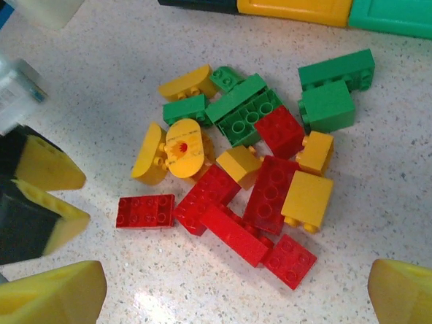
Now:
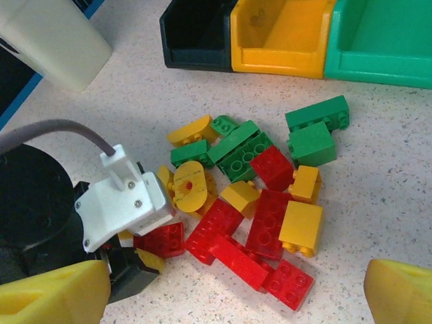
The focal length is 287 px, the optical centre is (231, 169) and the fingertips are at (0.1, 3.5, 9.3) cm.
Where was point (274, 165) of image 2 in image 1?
[283, 129]
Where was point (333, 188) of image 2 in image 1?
[347, 159]
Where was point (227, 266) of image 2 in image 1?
[222, 240]
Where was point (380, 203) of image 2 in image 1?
[399, 178]
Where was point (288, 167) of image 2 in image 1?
[299, 132]
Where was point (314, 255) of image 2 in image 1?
[320, 232]
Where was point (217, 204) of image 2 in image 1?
[213, 171]
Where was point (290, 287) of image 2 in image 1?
[290, 265]
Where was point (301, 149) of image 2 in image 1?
[315, 111]
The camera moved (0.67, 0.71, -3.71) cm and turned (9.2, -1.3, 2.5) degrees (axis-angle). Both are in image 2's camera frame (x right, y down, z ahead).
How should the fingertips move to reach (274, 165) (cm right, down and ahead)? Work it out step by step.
Match in image 1: (283, 129)
Lens distortion: small
Without the rotation = (283, 129) rotated by (-9.2, 1.3, -2.5) degrees = (288, 173)
Disparity in x = 288 - 274 = 14 px
Pixels from centre = 288 - 231 = 57 px
Depth = (focal length · move right - pixels from centre · move ahead) / disparity = (287 · 0.67 - 57 · (-3.71)) / 14 = (192.29 - (-211.47)) / 14 = 403.76 / 14 = 28.8 cm
Right of the camera = (x - centre x) · depth / focal length = (274 - 231) · 28.8 / 287 = 4.3 cm
Down from the camera = (y - centre y) · depth / focal length = (165 - 169) · 28.8 / 287 = -0.4 cm
From the fingertips = (right, down, depth) - fingertips = (4.3, -0.4, 28.8) - (0.1, 3.5, 9.3) = (4.2, -3.9, 19.5) cm
Would the fingertips close on that exact spot? no
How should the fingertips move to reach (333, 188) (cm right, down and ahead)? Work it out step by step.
Match in image 1: (347, 159)
Lens distortion: small
Without the rotation = (347, 159) rotated by (-9.2, 1.3, -2.5) degrees = (356, 200)
Disparity in x = 356 - 333 = 23 px
Pixels from centre = 356 - 231 = 125 px
Depth = (focal length · move right - pixels from centre · move ahead) / disparity = (287 · 0.67 - 125 · (-3.71)) / 23 = (192.29 - (-463.75)) / 23 = 656.04 / 23 = 28.5 cm
Right of the camera = (x - centre x) · depth / focal length = (333 - 231) · 28.5 / 287 = 10.1 cm
Down from the camera = (y - centre y) · depth / focal length = (188 - 169) · 28.5 / 287 = 1.9 cm
From the fingertips = (right, down, depth) - fingertips = (10.1, 1.9, 28.5) - (0.1, 3.5, 9.3) = (10.0, -1.6, 19.2) cm
Would the fingertips close on that exact spot? no
